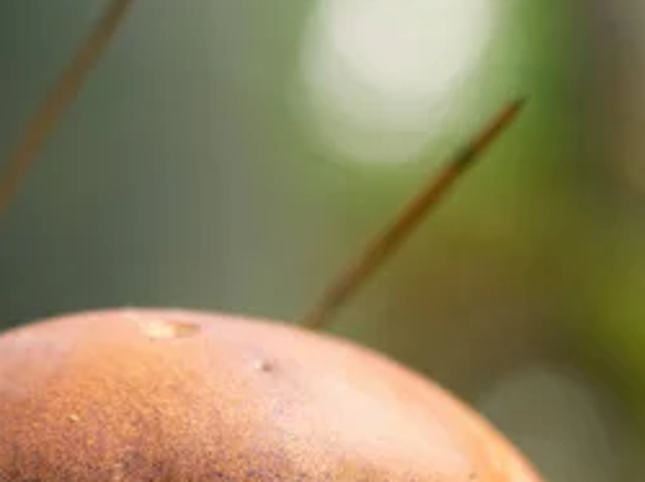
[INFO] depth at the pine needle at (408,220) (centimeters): 22.1
